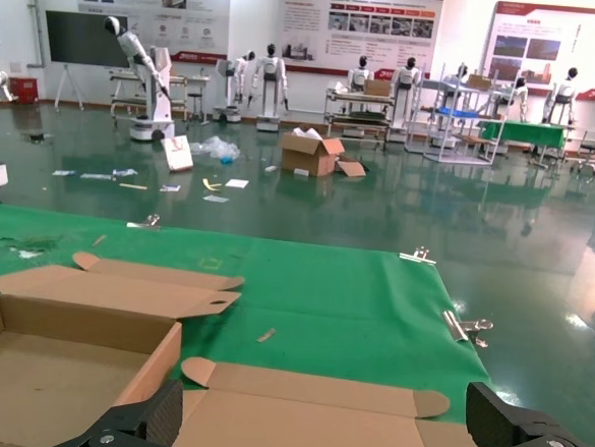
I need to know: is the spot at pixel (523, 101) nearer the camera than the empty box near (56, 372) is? no
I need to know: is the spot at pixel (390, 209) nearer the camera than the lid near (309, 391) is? no
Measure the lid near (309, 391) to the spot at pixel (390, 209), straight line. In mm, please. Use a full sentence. The Euclidean distance from the lid near (309, 391) to the spot at pixel (390, 209) measures 3282 mm.
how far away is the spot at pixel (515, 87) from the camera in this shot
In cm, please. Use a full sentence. In this image, the depth of the spot at pixel (515, 87) is roughly 553.9 cm.
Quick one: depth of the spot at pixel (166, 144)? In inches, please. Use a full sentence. In this image, the depth of the spot at pixel (166, 144) is roughly 158.3 in.
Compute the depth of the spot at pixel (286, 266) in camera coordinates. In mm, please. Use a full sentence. In this image, the depth of the spot at pixel (286, 266) is roughly 750 mm.
